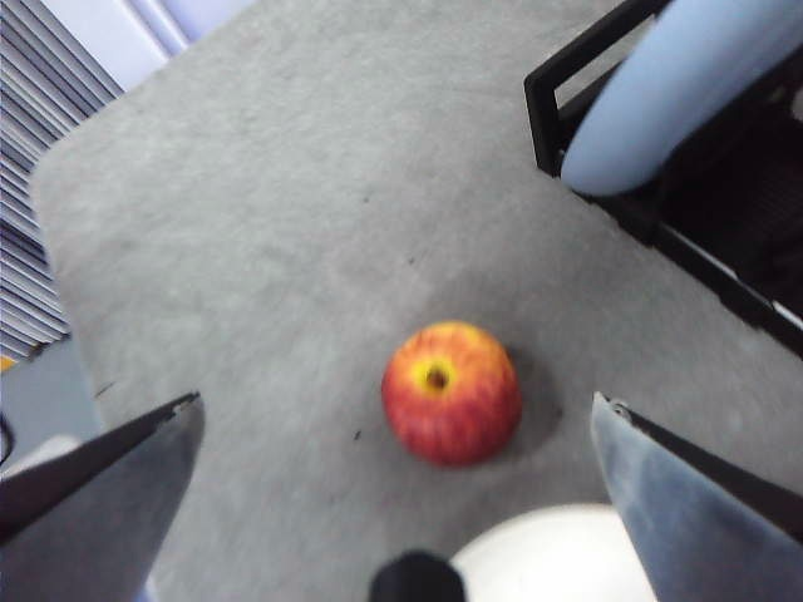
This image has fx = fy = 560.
### Does this frame include the apple?
yes

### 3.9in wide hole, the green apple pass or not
can't see any green apple

